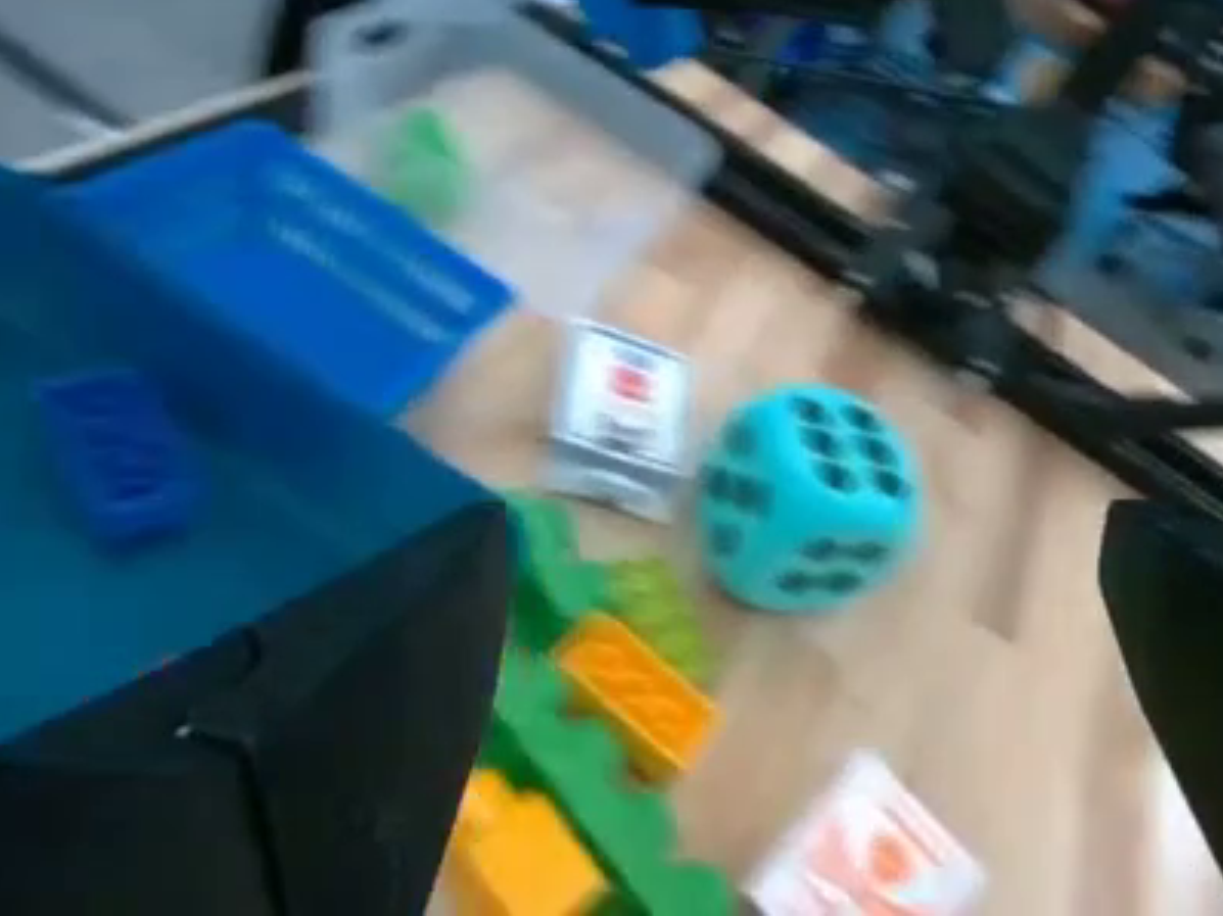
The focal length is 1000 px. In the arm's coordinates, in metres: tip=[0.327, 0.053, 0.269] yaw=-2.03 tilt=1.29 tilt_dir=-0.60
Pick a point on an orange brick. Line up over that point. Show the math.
Orange brick: at (626, 684)
Spot straight below the gripper: below the image
Offset right in the image ≈ 0.060 m
Offset up in the image ≈ 0.158 m
Image right, in the arm's axes = (cos(yaw), sin(yaw)) = (cos(-2.03), sin(-2.03)) = (-0.443, -0.896)
Image up, in the arm's axes = (-sin(yaw), cos(yaw)) = (0.896, -0.443)
Move = offset right × image right + offset up × image up = 0.060 × (-0.443, -0.896) + 0.158 × (0.896, -0.443) = (0.115, -0.124) m
Goal = tip + move = (0.327, 0.053) + (0.115, -0.124) = (0.442, -0.071) m
Length of the move = √(0.115² + (-0.124)²) = 0.169 m
Lined up to begin with (within 0.02 m)? 0.169 ≥ 0.02, so no
